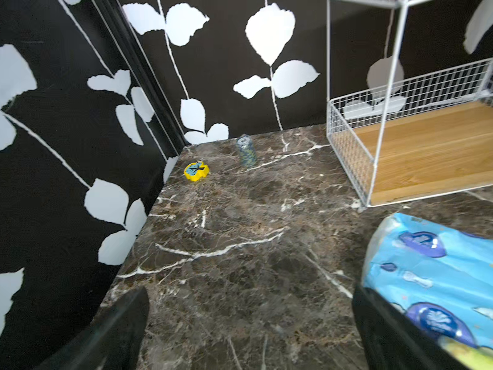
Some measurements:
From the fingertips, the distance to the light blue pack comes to 240 mm.
